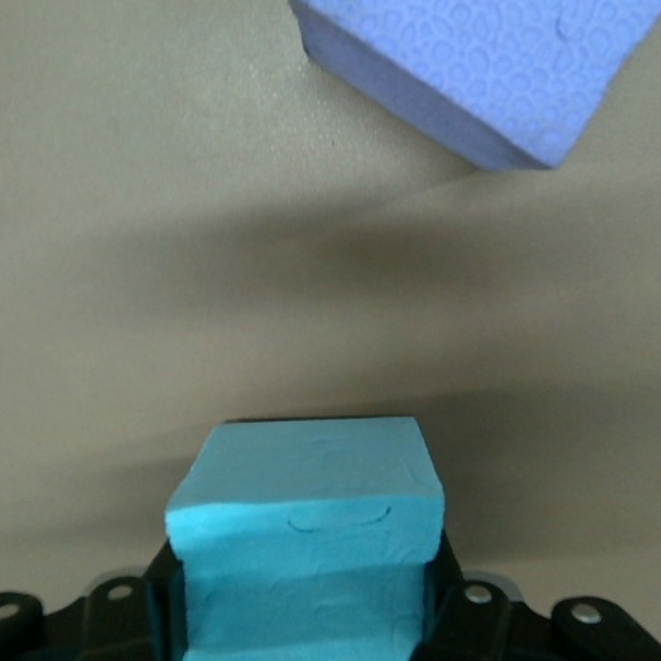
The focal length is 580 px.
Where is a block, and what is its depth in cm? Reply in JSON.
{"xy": [303, 523], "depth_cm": 12.3}
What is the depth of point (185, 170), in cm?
16.3
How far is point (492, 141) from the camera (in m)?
0.112
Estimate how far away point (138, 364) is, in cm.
17.7
